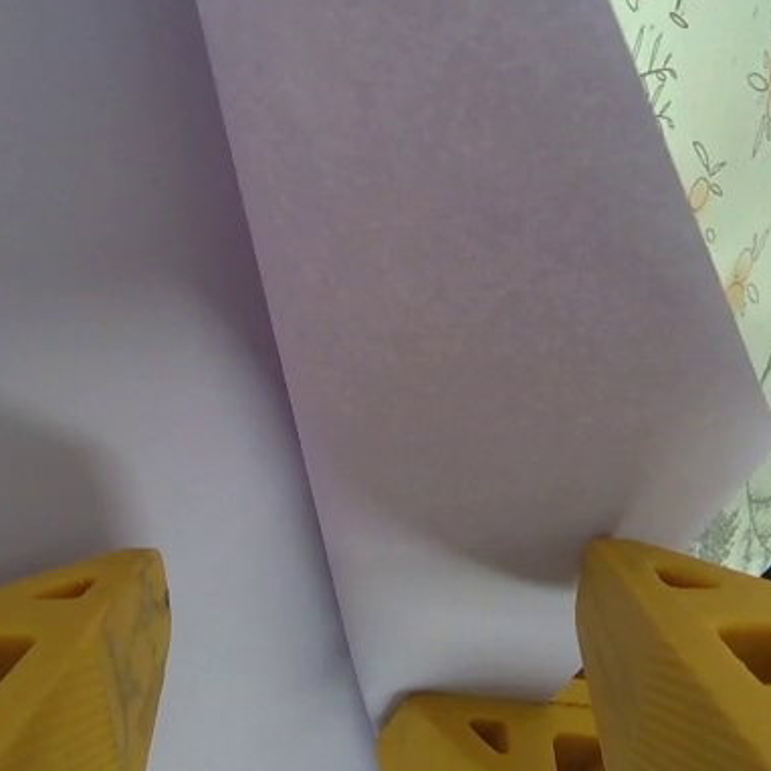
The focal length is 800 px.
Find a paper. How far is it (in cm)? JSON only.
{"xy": [519, 376], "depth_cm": 9.1}
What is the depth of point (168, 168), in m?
0.09
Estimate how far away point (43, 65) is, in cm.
8.0
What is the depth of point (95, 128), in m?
0.09
